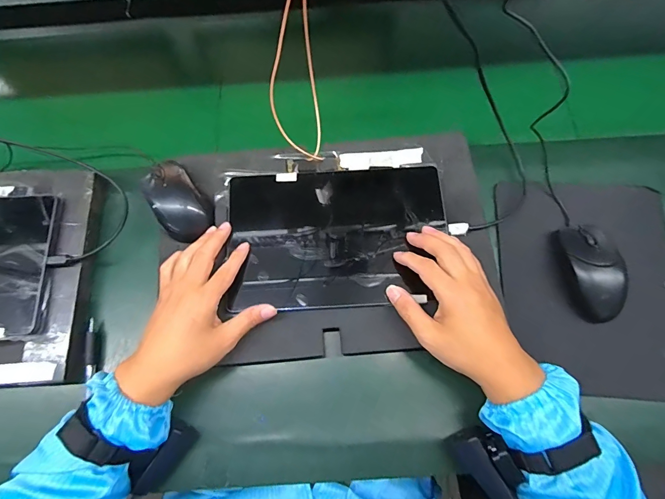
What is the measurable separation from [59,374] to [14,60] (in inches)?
23.24

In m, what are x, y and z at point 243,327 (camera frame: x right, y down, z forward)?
(-0.093, 0.081, 0.379)

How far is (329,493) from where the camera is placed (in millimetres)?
444

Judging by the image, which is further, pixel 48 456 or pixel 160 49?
pixel 160 49

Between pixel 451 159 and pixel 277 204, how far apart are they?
1.250 ft

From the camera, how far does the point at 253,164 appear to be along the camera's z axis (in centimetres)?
46.3

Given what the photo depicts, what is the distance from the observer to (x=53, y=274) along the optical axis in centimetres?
41.0

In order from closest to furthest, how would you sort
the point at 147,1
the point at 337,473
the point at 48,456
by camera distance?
the point at 48,456 → the point at 337,473 → the point at 147,1

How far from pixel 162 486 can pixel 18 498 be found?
0.387 feet

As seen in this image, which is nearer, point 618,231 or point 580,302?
point 580,302

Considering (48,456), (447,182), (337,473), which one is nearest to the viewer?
(48,456)

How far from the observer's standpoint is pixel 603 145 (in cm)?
54.5

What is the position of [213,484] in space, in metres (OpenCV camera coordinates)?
(-0.123, 0.243, 0.370)

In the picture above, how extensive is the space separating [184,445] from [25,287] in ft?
0.819

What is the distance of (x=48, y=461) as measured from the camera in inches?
12.57

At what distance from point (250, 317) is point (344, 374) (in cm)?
13.4

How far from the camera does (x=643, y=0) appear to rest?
41.09 inches

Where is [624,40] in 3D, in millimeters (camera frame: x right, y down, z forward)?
(844, -604, 1111)

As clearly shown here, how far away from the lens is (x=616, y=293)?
42.1 centimetres

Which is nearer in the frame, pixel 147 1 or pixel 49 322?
pixel 49 322

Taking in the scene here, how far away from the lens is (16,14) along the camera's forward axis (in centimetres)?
60.4

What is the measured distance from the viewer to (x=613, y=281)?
426 mm

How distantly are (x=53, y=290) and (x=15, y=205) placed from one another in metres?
0.121
